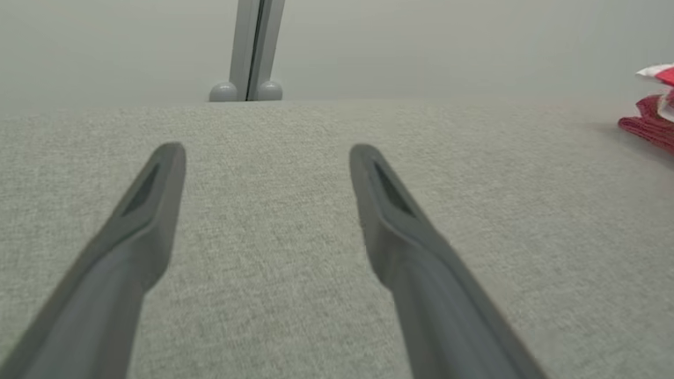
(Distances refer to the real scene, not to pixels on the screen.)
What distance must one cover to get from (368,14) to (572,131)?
0.344 m

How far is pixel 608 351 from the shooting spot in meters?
0.185

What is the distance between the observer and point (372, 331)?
165mm

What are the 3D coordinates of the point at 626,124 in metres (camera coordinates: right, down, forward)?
(0.257, -0.060, 0.411)

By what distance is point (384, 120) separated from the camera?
319 mm

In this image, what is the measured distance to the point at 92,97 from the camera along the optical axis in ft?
1.649

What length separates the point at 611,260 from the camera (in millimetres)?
232

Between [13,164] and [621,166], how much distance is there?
1.269 ft

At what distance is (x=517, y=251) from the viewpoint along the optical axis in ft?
0.722

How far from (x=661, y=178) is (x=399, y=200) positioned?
1.061ft

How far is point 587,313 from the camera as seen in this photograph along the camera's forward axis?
19.8 centimetres

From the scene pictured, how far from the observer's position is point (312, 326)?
160 millimetres

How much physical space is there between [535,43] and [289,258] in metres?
0.755

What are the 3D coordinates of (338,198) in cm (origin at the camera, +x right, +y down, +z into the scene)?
(0.0, 0.4, 22.3)

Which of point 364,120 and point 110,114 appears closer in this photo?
point 110,114

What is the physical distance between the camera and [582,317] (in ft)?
0.643

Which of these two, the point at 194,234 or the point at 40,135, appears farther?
the point at 40,135

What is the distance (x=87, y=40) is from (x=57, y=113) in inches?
11.05

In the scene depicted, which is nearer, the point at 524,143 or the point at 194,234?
the point at 194,234

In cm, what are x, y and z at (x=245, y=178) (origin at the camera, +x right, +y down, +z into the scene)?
(-4.8, -0.6, 22.1)

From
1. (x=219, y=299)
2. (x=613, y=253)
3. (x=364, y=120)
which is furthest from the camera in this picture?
(x=364, y=120)

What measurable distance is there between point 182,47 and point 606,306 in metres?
0.496

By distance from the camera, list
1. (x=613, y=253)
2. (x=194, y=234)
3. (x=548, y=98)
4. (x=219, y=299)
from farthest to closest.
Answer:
(x=548, y=98) > (x=613, y=253) > (x=194, y=234) > (x=219, y=299)
